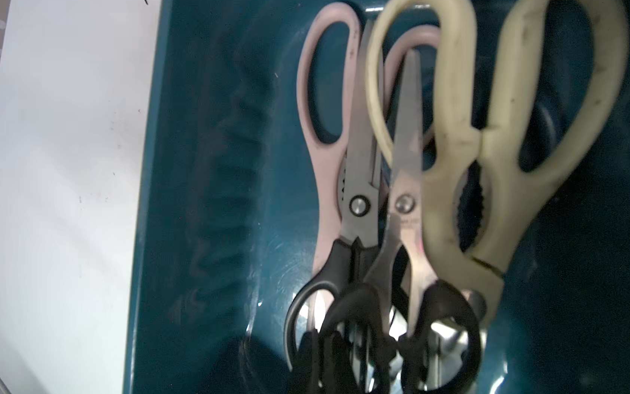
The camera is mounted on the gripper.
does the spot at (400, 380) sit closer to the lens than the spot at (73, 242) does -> yes
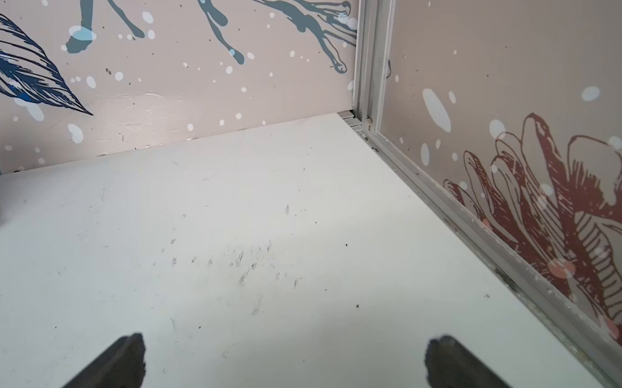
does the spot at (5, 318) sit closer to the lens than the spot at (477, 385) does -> no
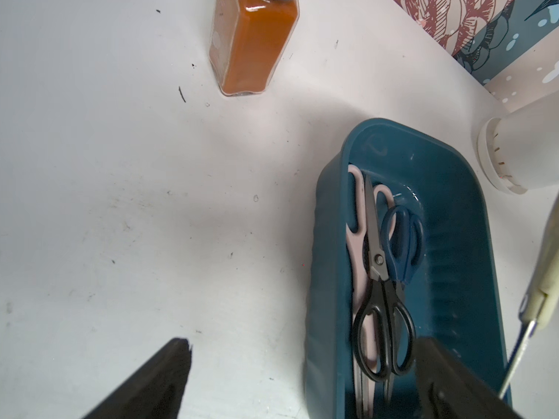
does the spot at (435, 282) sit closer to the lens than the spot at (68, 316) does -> no
